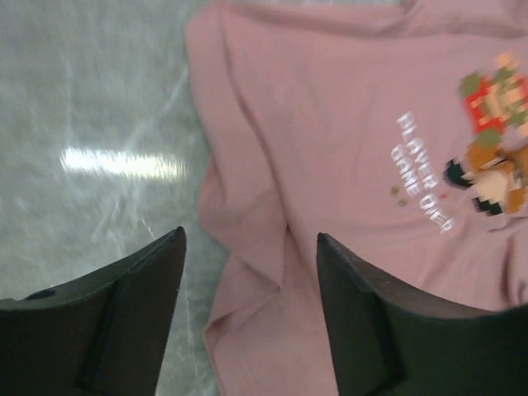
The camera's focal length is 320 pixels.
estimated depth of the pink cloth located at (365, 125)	0.309 metres.
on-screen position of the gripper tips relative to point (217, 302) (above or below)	Above.
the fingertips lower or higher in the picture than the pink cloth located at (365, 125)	Lower.
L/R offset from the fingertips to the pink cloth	Right 0.102 metres.
